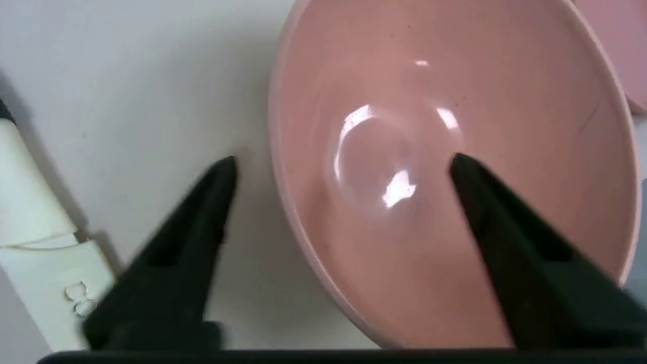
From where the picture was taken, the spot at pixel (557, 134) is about 0.16 metres away.
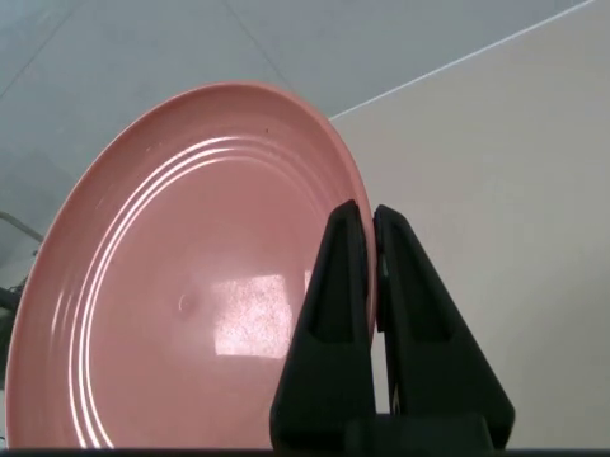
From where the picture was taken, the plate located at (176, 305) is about 0.16 metres away.
